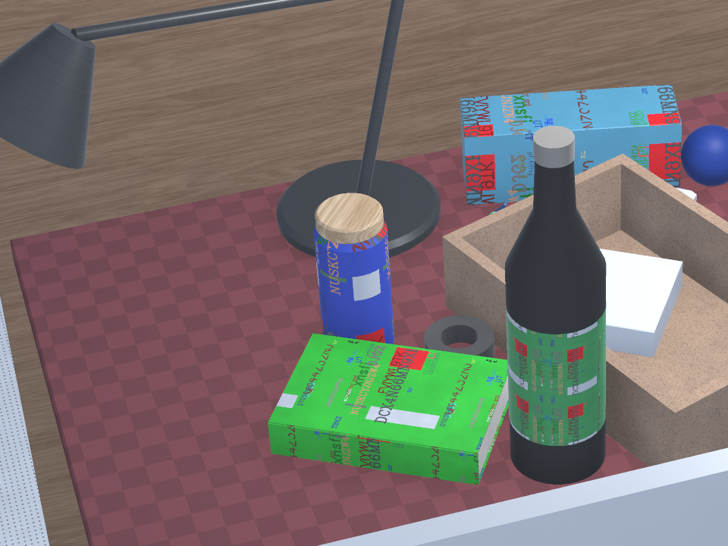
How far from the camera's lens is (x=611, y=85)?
2.507 meters

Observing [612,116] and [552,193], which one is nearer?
[552,193]

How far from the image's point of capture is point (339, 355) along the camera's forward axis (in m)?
1.850

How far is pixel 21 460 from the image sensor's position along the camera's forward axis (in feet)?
10.108

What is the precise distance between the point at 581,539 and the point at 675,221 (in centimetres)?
59.4

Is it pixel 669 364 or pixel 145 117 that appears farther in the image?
pixel 145 117

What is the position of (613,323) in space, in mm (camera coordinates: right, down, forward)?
(209, 42, 1865)

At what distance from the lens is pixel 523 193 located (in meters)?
2.064

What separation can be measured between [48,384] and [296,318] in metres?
0.222

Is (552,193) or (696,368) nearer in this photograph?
(552,193)

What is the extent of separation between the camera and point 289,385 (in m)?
1.821

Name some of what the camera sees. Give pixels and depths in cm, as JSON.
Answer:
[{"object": "book", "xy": [392, 409], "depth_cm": 178.9}, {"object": "jar", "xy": [353, 268], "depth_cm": 182.7}]

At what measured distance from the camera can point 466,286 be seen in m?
1.902

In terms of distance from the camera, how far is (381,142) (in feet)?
8.088

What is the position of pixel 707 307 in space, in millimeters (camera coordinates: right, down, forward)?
(296, 30, 1920)

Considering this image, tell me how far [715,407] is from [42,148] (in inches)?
22.34

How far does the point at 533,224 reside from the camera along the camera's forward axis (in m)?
1.641

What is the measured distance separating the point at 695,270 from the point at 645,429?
24.4cm
